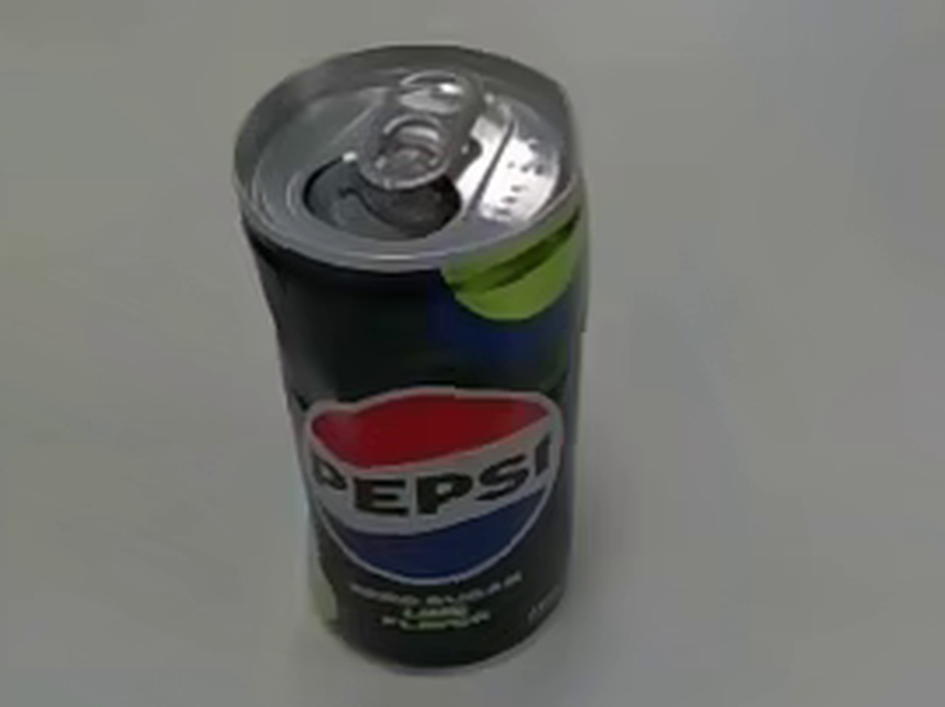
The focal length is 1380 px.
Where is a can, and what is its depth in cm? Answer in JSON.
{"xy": [418, 260], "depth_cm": 18.6}
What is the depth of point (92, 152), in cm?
37.6
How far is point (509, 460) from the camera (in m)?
0.219
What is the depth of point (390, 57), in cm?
21.5
